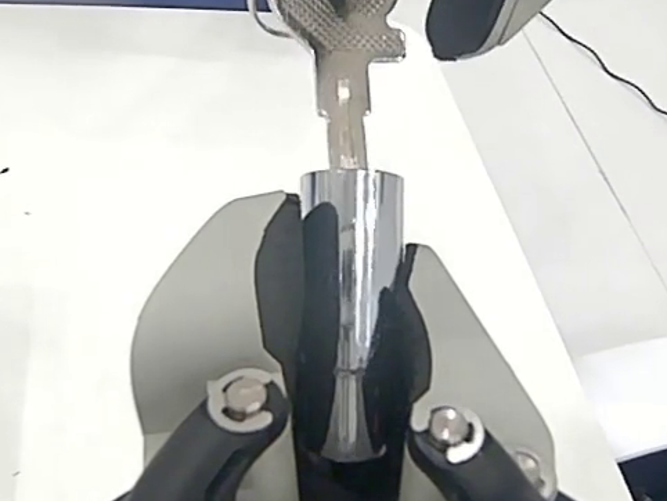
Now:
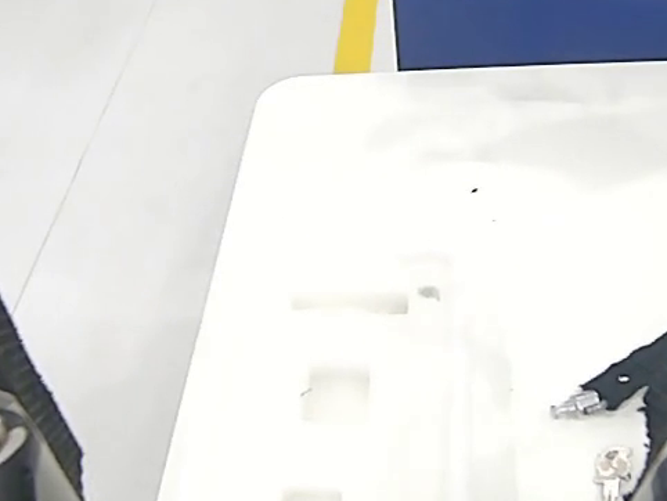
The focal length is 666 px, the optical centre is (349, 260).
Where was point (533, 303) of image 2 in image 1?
[66, 332]
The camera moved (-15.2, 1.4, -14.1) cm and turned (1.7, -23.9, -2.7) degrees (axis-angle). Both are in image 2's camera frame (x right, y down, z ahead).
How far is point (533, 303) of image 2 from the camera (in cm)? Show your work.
In image 1: (66, 332)
Lens distortion: small
Without the rotation = (66, 332) rotated by (-1.7, 23.9, 2.7) degrees = (356, 340)
Parallax in x = 356 - 533 = -177 px
Pixels from centre = 356 - 349 = 7 px
Depth = (focal length · move right - pixels from centre · move ahead) / parallax = (666 · (-15.2) - 7 · (-14.1)) / (-177) = (-10123.2 - (-98.7)) / (-177) = -10024.5 / (-177) = 56.6 cm
